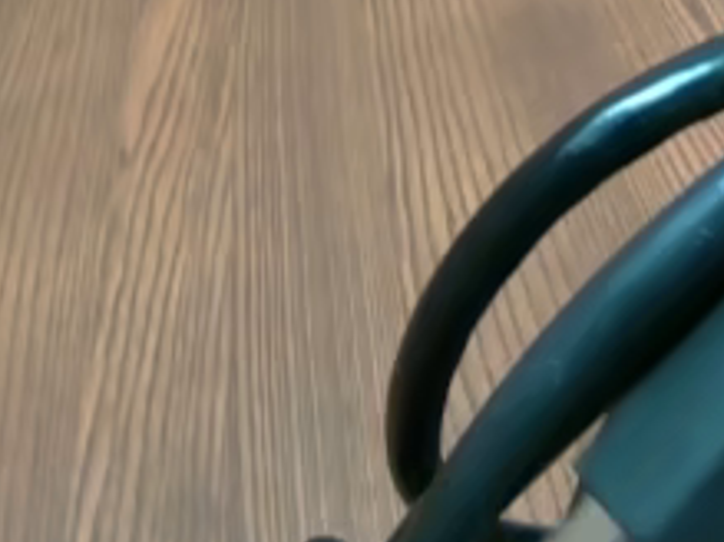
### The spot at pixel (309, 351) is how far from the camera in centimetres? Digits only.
53.9

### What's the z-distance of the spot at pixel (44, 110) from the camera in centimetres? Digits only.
72.0

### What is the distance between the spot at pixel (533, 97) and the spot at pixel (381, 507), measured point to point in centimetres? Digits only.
28.7

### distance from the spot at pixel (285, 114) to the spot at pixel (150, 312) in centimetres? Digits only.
16.9

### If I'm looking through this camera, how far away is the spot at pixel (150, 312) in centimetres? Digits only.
57.5

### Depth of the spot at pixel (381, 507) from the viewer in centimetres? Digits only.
47.3

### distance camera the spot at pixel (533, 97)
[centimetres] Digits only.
64.7

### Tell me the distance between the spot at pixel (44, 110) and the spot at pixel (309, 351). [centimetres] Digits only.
29.7

